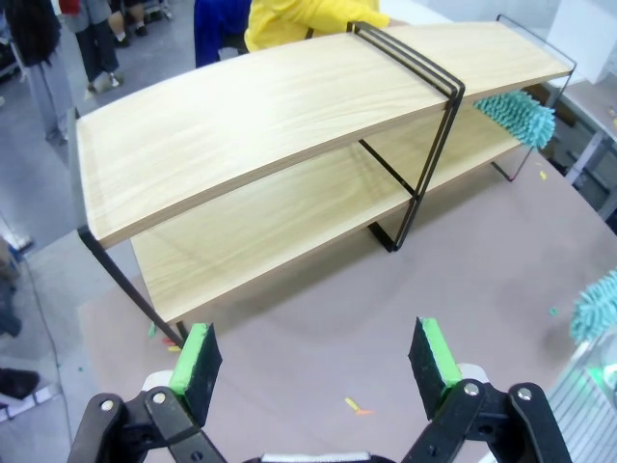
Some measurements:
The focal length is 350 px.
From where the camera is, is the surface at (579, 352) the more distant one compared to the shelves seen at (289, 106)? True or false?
True
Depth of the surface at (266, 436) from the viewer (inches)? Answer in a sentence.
The surface at (266, 436) sits 18.5 in from the camera.
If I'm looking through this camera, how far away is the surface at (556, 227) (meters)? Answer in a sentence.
The camera sees the surface at (556, 227) at a depth of 0.701 m.
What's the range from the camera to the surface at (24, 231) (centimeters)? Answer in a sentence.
The range from the camera to the surface at (24, 231) is 148.9 cm.
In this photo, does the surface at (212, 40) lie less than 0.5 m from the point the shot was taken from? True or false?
False
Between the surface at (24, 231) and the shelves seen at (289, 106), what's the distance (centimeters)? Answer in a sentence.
The segment joining the surface at (24, 231) and the shelves seen at (289, 106) has a length of 193.5 cm.
